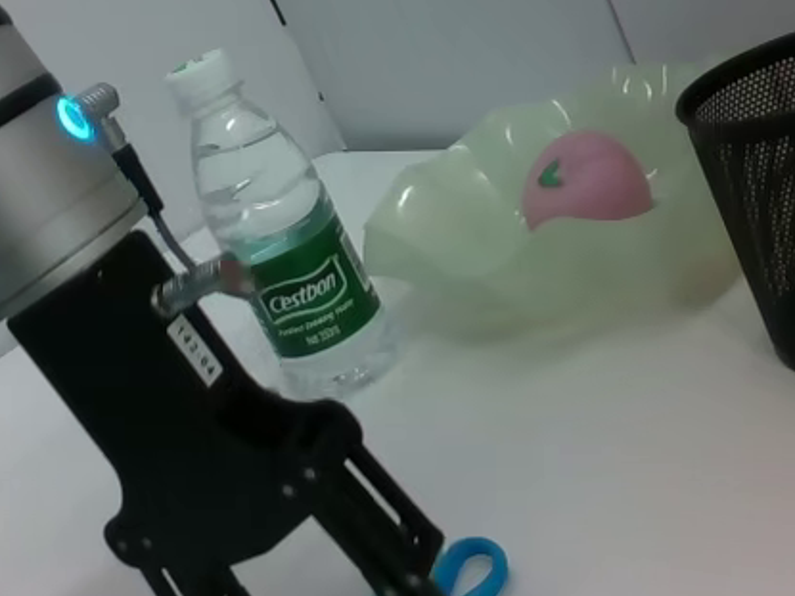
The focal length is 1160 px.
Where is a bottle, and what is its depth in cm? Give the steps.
Location: (267, 206)
Endpoints: (195, 61), (355, 388)
Size in pixels = sqrt((355 - 195)**2 + (388 - 61)**2) = 364 px
Actual size ~ 17.9 cm
Depth = focal length * actual size / size in pixels = 1160 * 17.9 / 364 = 57.0 cm
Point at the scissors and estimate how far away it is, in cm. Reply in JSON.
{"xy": [462, 556], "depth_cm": 40.3}
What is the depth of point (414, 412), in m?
0.528
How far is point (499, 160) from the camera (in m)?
0.665
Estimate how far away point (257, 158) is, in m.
0.544
